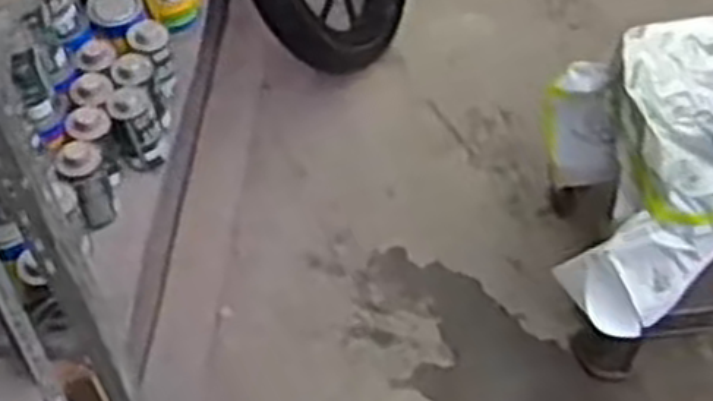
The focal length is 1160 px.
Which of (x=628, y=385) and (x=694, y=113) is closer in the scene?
(x=694, y=113)

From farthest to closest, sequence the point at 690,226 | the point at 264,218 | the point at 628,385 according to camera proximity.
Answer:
1. the point at 264,218
2. the point at 628,385
3. the point at 690,226

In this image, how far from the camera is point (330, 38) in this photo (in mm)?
1859

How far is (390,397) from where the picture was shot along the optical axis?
1.74m

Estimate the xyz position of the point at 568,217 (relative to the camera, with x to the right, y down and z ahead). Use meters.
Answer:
(0.342, 0.027, 1.879)

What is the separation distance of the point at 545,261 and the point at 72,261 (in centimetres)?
89.9

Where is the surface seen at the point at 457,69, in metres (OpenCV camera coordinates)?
(0.177, -0.230, 2.032)

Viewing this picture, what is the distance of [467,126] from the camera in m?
1.99

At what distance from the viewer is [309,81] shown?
6.646ft

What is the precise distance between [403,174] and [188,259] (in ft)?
1.28

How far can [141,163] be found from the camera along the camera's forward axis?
1449 millimetres

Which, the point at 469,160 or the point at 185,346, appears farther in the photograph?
the point at 469,160

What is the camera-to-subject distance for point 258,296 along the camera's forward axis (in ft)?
6.01

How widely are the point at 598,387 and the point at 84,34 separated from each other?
2.936ft

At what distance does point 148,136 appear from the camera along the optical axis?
1435 mm

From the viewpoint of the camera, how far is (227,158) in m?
1.94

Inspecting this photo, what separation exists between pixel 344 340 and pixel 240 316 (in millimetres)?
165

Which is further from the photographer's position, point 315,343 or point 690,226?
point 315,343

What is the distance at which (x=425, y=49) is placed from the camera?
205.2 centimetres

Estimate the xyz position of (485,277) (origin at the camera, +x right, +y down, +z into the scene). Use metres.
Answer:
(0.205, 0.122, 1.860)

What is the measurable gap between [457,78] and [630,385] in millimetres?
615

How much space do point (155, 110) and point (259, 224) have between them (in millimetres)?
487

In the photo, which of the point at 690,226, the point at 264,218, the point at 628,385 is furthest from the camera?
the point at 264,218
